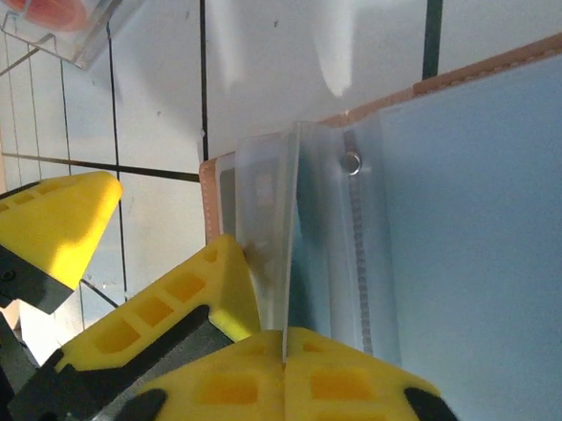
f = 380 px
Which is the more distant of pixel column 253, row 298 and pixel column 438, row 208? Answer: pixel column 253, row 298
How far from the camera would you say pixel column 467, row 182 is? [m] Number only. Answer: 0.09
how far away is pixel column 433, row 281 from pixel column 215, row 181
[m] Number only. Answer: 0.10
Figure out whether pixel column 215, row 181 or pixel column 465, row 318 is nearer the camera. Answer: pixel column 465, row 318
